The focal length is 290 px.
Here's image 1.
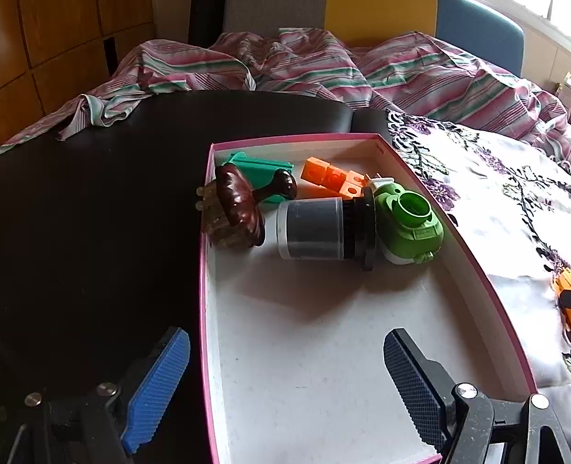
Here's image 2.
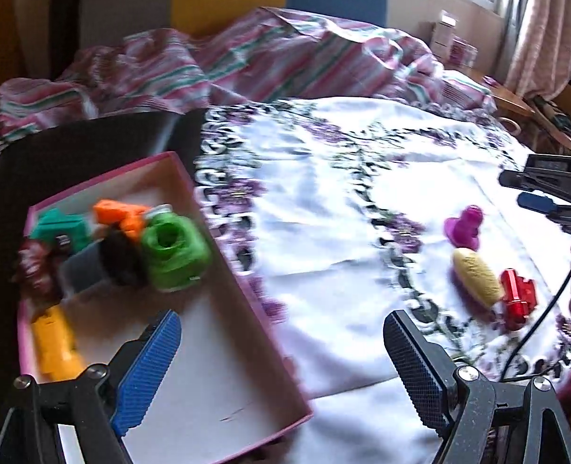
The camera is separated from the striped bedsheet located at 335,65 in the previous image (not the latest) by 23.8 inches.
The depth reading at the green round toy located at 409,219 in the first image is 7.5 inches.
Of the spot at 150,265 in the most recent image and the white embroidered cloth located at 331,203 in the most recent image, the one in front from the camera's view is the spot at 150,265 in the most recent image.
